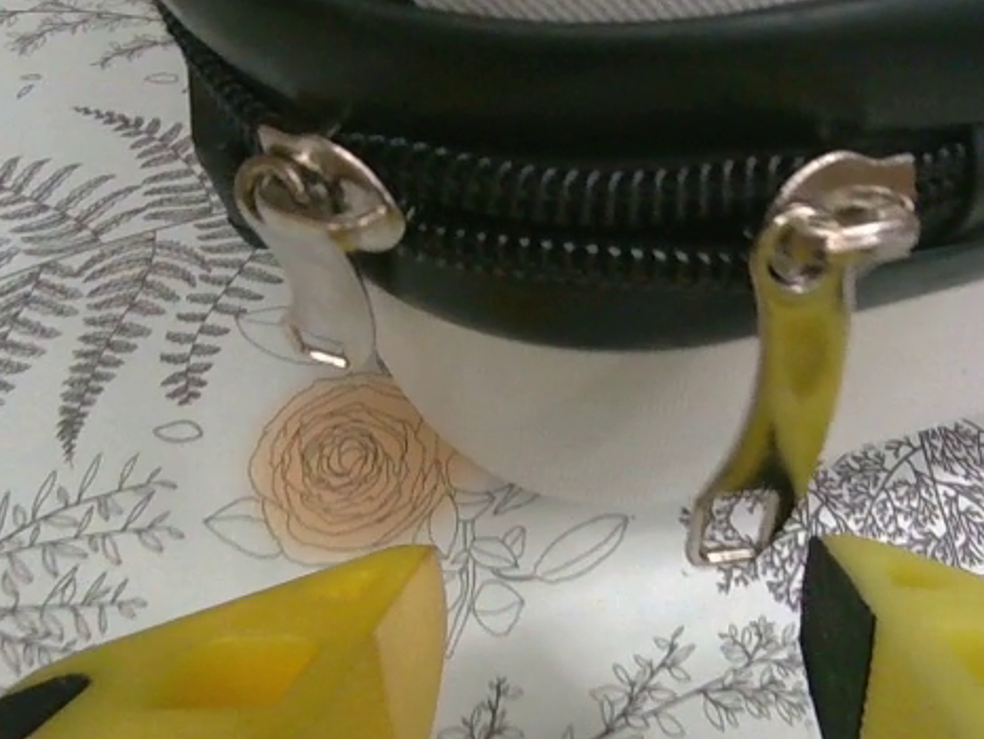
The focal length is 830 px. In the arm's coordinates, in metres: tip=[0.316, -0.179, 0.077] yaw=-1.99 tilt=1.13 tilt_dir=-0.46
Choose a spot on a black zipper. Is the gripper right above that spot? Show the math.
Black zipper: pixel (556, 220)
Where the gripper would land: (598, 699)
Gap right in the image ≈ -0.009 m
Gap up in the image ≈ 0.013 m
Image right, in the arm's axes = (cos(yaw), sin(yaw)) = (cos(-1.99), sin(-1.99)) = (-0.407, -0.913)
Image up, in the arm's axes = (-sin(yaw), cos(yaw)) = (0.913, -0.407)
Move = gap right · image right + gap up · image up = -0.009 · (-0.407, -0.913) + 0.013 · (0.913, -0.407) = (0.016, 0.003) m
Target = tip + move = (0.316, -0.179) + (0.016, 0.003) = (0.332, -0.176) m
Distance to move = √(0.016² + 0.003²) = 0.016 m
Lined up (within 0.02 m)? 0.016 < 0.02, so yes
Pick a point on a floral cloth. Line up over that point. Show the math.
Floral cloth: pixel (144, 463)
Where the gripper would land: (598, 699)
Gap right in the image ≈ -0.089 m
Gap up in the image ≈ 0.041 m
Image right, in the arm's axes = (cos(yaw), sin(yaw)) = (cos(-1.99), sin(-1.99)) = (-0.407, -0.913)
Image up, in the arm's axes = (-sin(yaw), cos(yaw)) = (0.913, -0.407)
Move = gap right · image right + gap up · image up = -0.089 · (-0.407, -0.913) + 0.041 · (0.913, -0.407) = (0.074, 0.065) m
Target = tip + move = (0.316, -0.179) + (0.074, 0.065) = (0.390, -0.114) m
Distance to move = √(0.074² + 0.065²) = 0.098 m
Already lined up (within 0.02 m)? 0.098 ≥ 0.02, so no
